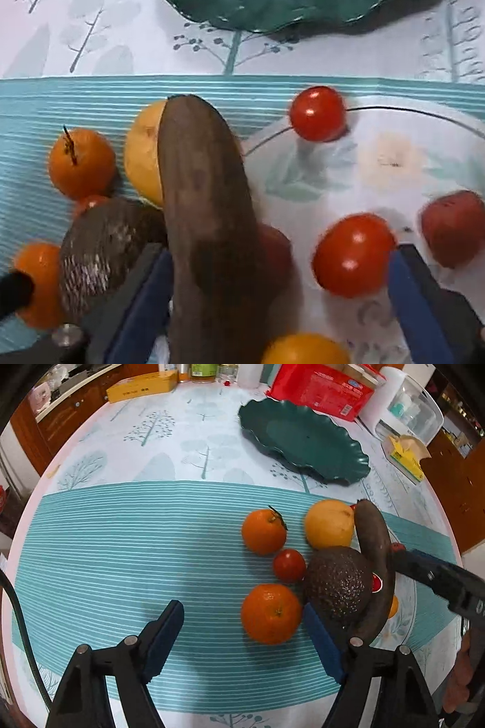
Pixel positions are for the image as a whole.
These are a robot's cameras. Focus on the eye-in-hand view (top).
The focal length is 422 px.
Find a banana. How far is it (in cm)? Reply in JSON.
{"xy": [210, 260], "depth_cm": 13.5}
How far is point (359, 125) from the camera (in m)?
0.211
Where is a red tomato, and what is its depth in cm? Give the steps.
Pixel: (353, 254)
Opposite edges: (340, 296), (364, 213)
Span in pixels = sqrt((364 - 340)^2 + (296 - 213)^2) = 86 px
Actual span: about 3.5 cm
Distance from the camera = focal length * actual span / span in pixels = 422 * 3.5 / 86 = 17.2 cm
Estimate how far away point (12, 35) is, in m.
0.328
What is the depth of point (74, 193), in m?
0.206
